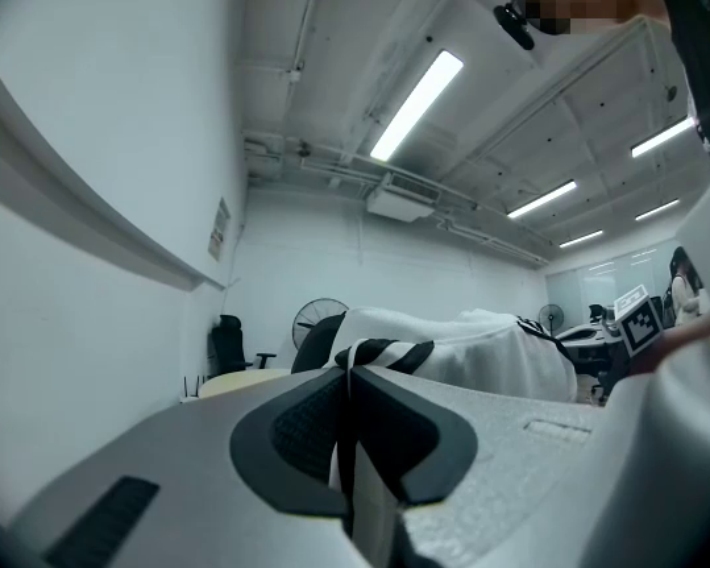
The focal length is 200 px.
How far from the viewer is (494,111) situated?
5.375 feet

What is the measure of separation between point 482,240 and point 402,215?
81.93 inches

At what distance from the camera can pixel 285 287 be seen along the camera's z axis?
8.283 ft

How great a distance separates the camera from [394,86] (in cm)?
144.5

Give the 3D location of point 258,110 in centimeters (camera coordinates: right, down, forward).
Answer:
(-98.9, -177.1, 148.0)

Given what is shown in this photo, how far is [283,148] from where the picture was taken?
6.513 feet

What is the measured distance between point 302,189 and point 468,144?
8.404 feet

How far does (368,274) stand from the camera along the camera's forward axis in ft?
9.936

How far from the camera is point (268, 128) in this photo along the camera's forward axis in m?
1.719

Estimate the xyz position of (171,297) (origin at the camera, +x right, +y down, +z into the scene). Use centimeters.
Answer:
(-133.6, 12.6, 115.3)

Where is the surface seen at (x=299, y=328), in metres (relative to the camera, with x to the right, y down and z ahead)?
(-0.640, 0.528, 2.263)

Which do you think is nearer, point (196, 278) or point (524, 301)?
point (196, 278)

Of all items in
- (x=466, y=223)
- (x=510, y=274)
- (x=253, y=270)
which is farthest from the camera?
(x=510, y=274)

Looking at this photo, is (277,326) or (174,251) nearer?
(174,251)

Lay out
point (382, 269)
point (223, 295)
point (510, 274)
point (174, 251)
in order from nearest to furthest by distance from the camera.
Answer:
point (174, 251), point (223, 295), point (382, 269), point (510, 274)

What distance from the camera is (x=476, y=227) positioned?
3.813 m

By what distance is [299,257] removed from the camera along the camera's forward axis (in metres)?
2.664

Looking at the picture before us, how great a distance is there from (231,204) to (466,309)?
4290 millimetres

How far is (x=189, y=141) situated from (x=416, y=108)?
1707mm

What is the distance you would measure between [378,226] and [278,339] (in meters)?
2.321

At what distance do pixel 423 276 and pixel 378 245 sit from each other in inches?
39.09

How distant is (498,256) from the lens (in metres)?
4.572
